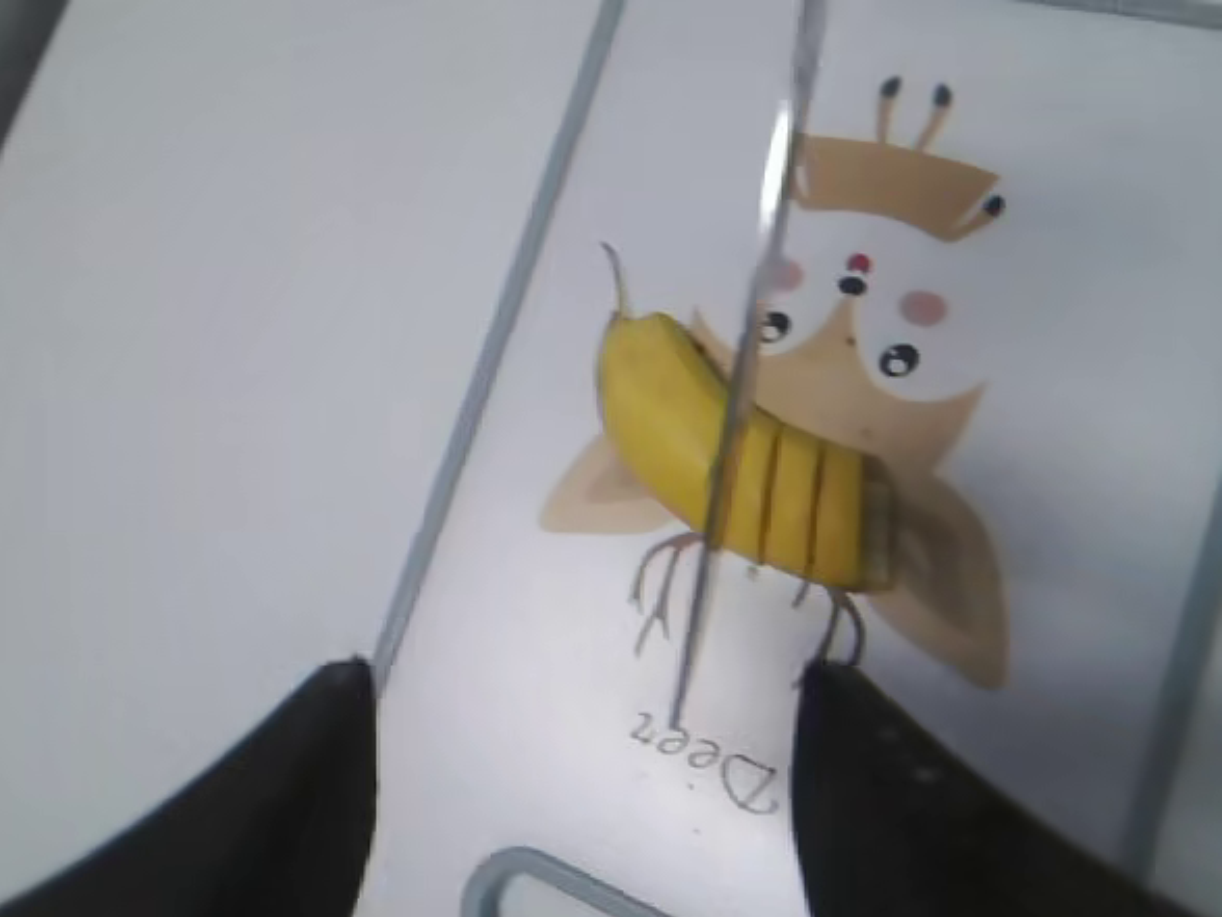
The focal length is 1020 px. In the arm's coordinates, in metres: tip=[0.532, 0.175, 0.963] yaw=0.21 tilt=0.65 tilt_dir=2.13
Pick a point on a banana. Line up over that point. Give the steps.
Banana: at (670, 421)
Where the gripper would land: (730, 738)
Offset right in the picture ≈ -0.010 m
Offset up in the picture ≈ 0.082 m
Picture right, in the arm's axes = (cos(yaw), sin(yaw)) = (cos(0.21), sin(0.21)) = (0.978, 0.208)
Picture up, in the arm's axes = (-sin(yaw), cos(yaw)) = (-0.208, 0.978)
Move = offset right × picture right + offset up × picture up = -0.010 × (0.978, 0.208) + 0.082 × (-0.208, 0.978) = (-0.027, 0.078) m
Goal = tip + move = (0.532, 0.175) + (-0.027, 0.078) = (0.505, 0.253) m
Length of the move = √((-0.027)² + 0.078²) = 0.083 m
Lined up before the move (within 0.02 m)? 0.083 ≥ 0.02, so no
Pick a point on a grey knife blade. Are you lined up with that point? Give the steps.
Grey knife blade: at (790, 119)
Where the gripper would land: (730, 738)
Offset right in the picture ≈ 0.025 m
Offset up in the picture ≈ 0.179 m
Picture right, in the arm's axes = (cos(yaw), sin(yaw)) = (cos(0.21), sin(0.21)) = (0.978, 0.208)
Picture up, in the arm's axes = (-sin(yaw), cos(yaw)) = (-0.208, 0.978)
Move = offset right × picture right + offset up × picture up = 0.025 × (0.978, 0.208) + 0.179 × (-0.208, 0.978) = (-0.013, 0.180) m
Goal = tip + move = (0.532, 0.175) + (-0.013, 0.180) = (0.519, 0.355) m
Length of the move = √((-0.013)² + 0.180²) = 0.180 m
Lined up (within 0.02 m)? 0.180 ≥ 0.02, so no
